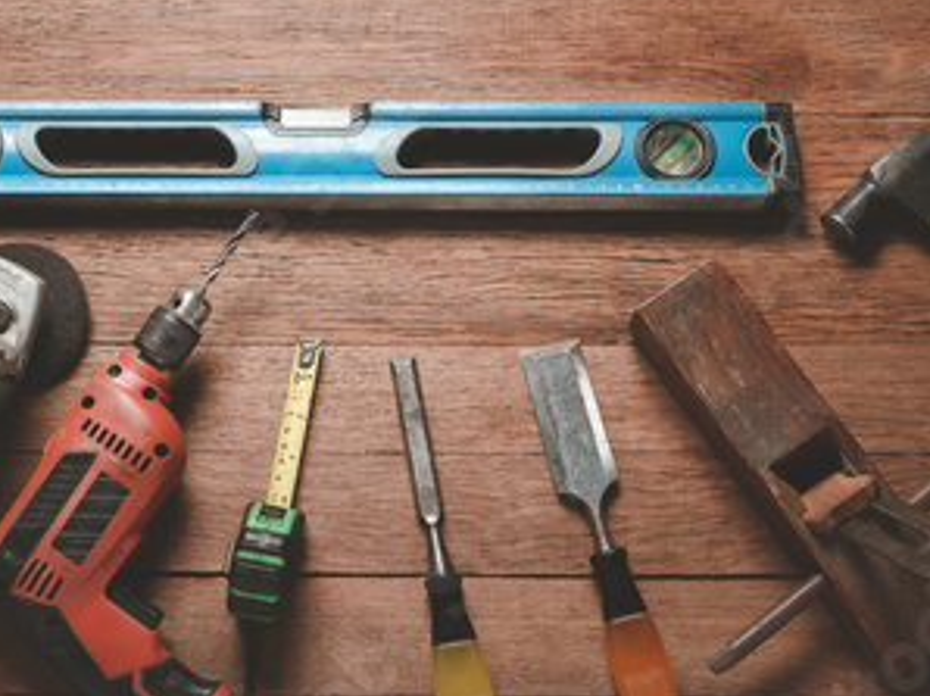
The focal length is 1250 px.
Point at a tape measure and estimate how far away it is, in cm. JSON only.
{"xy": [276, 510], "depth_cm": 72.1}
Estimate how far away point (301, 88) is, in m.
0.834
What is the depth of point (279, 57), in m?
0.842
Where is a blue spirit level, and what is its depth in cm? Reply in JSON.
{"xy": [323, 157], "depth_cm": 79.6}
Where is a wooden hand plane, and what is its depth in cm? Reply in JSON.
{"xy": [812, 475], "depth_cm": 74.4}
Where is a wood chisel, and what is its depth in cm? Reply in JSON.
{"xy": [610, 560], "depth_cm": 72.2}
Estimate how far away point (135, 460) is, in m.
0.705
